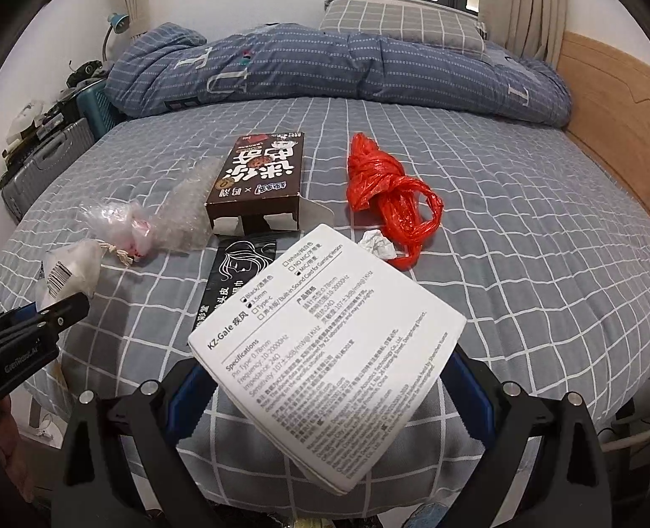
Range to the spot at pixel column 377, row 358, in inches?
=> It's roughly 3.0 inches from the lens.
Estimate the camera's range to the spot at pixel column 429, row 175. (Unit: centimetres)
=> It's roughly 33.0 centimetres from the lens.
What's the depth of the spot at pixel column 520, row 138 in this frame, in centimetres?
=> That's 56.7 centimetres.
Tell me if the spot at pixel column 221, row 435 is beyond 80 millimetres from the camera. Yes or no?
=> yes
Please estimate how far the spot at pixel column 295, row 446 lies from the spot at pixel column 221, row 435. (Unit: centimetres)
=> approx 10.8 centimetres
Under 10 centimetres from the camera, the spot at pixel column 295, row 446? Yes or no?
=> yes
